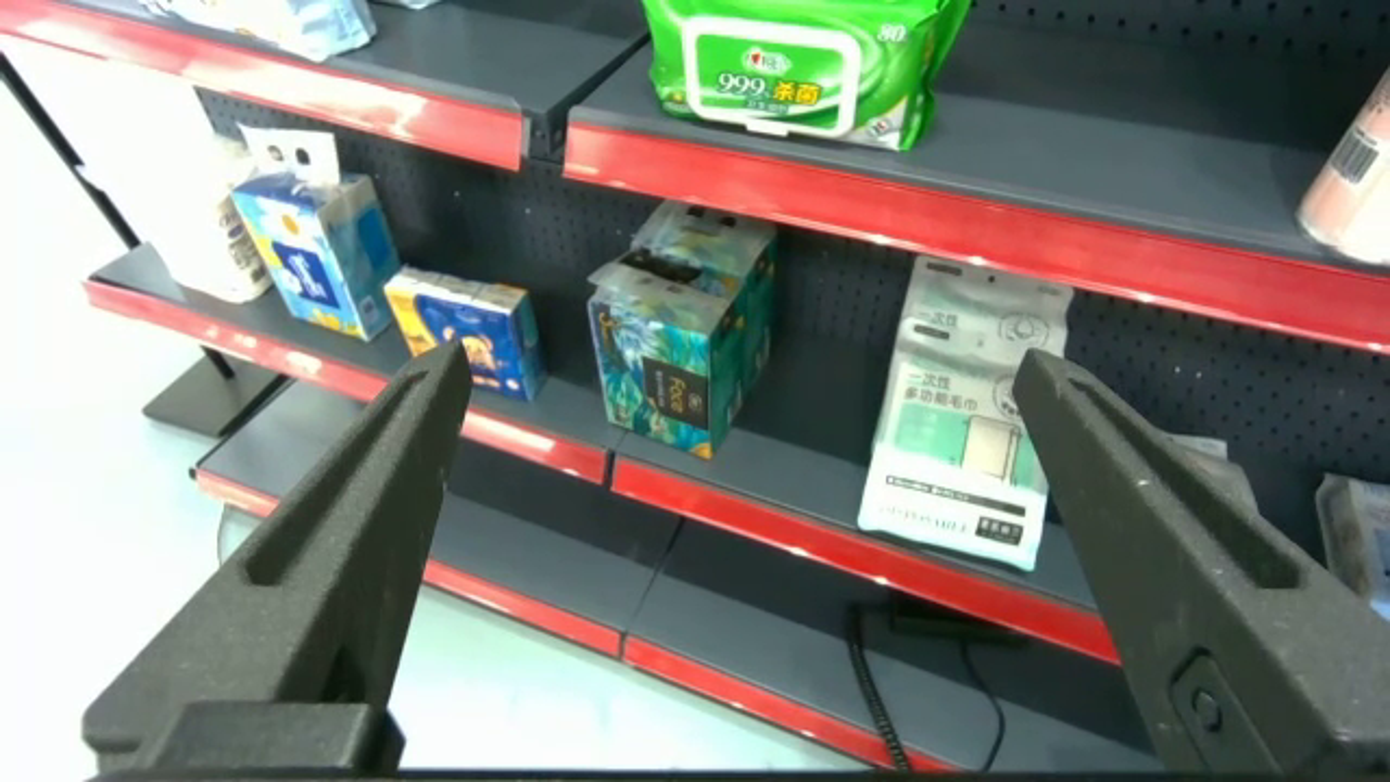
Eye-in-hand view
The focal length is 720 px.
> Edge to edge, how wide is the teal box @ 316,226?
The teal box @ 316,226: about 0.148 m.
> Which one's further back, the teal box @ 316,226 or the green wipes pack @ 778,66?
The teal box is deeper.
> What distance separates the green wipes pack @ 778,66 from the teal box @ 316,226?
Somewhere around 0.559 m.
